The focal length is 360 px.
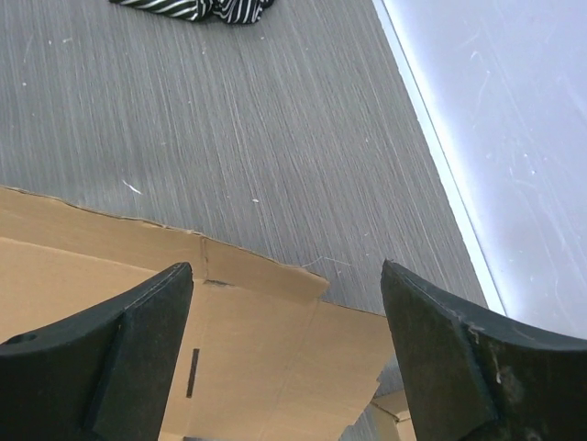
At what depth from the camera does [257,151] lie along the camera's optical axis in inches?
15.17

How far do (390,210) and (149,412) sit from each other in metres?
0.328

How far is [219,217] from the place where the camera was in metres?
0.361

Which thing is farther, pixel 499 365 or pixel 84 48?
pixel 84 48

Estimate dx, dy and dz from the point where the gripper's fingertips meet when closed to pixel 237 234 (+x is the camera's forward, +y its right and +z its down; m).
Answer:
(0.210, -0.049, -0.008)

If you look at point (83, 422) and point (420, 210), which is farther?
point (420, 210)

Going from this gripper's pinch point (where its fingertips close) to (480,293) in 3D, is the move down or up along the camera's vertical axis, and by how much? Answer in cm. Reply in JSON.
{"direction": "down", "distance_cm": 5.5}

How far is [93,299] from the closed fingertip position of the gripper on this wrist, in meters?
0.132

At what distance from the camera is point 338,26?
44.3 cm

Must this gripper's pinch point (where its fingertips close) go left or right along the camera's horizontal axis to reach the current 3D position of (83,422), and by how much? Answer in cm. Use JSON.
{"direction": "left", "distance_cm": 4.0}

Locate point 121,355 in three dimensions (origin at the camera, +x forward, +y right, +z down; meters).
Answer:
(0.089, -0.042, 0.032)

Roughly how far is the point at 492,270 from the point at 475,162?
0.118m

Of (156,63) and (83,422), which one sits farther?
(156,63)

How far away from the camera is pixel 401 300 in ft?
0.409

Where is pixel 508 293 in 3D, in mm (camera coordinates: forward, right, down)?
(374, 231, 72)

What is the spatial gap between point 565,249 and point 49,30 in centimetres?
55.6

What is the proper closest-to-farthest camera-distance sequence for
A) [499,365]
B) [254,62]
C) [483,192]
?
[499,365]
[483,192]
[254,62]

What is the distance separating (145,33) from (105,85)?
0.259ft

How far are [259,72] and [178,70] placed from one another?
0.294 feet

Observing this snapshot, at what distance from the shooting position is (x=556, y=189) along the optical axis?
0.303 meters

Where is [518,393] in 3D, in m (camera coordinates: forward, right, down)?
(0.061, 0.039, 0.029)

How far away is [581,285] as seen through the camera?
300mm

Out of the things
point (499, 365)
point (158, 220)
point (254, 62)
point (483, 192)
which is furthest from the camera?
point (254, 62)

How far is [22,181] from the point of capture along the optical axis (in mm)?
343

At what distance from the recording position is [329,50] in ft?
1.417

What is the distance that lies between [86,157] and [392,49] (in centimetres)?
37.4

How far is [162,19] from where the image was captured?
0.411m
